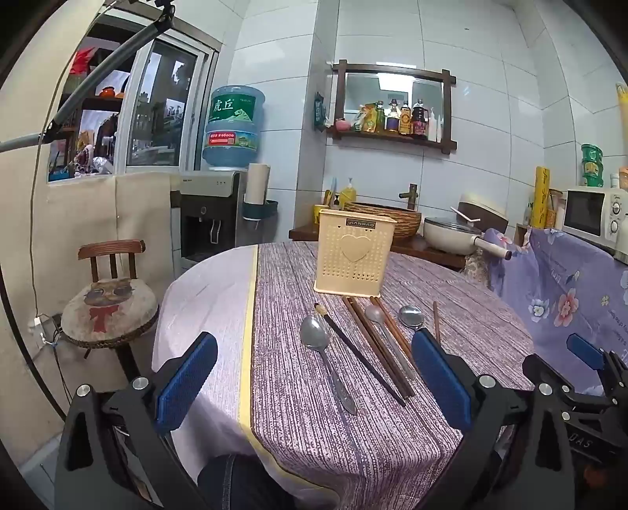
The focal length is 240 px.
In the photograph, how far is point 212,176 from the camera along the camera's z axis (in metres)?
0.868

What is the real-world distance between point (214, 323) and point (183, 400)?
0.896ft

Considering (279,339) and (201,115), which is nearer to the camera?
(279,339)

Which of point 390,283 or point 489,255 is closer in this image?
point 390,283

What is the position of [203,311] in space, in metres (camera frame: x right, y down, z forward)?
(-0.173, 0.076, 0.344)

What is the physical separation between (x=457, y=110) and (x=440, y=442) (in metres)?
1.581

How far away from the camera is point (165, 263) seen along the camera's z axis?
3.179ft

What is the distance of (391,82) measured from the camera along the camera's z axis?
1.107 metres

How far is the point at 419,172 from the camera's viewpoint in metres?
1.233

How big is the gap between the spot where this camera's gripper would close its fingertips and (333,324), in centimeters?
22.8

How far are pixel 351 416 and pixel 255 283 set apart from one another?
13.16 inches

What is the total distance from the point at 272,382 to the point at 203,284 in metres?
0.282

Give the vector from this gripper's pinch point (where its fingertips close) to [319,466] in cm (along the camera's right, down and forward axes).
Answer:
(0.4, 13.6, 1.8)

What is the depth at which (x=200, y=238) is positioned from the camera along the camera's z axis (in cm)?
101.0

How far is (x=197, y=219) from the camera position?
986 millimetres

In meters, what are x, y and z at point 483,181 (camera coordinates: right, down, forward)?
(1.002, -0.489, 1.112)

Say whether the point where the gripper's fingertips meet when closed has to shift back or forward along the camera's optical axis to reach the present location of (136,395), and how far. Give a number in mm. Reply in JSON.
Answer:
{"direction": "back", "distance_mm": 77}

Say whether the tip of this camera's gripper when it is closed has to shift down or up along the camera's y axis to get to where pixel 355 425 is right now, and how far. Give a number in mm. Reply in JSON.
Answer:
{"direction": "down", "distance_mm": 114}

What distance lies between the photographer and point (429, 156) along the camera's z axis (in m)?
1.187

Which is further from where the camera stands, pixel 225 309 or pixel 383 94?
pixel 383 94

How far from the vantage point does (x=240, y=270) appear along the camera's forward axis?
525 mm

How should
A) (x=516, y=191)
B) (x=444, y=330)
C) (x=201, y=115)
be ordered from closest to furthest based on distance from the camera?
1. (x=444, y=330)
2. (x=201, y=115)
3. (x=516, y=191)

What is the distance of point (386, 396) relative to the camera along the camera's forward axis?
221 millimetres

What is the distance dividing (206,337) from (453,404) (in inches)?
4.07

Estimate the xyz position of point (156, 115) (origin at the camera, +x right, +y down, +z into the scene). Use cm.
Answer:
(-74.8, -69.9, 78.7)

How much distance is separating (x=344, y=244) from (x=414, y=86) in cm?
134.5

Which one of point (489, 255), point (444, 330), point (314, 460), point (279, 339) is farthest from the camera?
point (489, 255)
